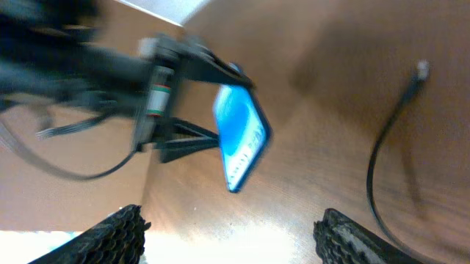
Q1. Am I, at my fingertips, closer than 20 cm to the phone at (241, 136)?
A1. Yes

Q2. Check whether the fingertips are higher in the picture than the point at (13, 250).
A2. Yes

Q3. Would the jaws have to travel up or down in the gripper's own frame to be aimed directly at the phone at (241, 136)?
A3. Down

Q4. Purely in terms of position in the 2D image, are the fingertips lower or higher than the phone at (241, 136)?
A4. Lower

